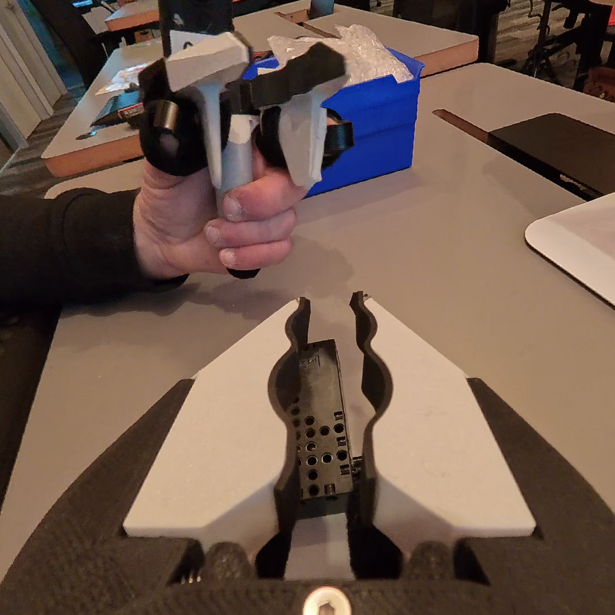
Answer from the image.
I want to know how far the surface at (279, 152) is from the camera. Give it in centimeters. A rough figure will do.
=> 25 cm.
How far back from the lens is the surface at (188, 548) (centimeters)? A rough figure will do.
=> 6 cm.
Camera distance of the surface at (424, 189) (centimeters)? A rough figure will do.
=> 43 cm.
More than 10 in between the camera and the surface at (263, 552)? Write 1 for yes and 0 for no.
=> 0
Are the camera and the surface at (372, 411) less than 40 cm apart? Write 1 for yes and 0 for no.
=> 1
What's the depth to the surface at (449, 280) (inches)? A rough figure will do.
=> 13 in.
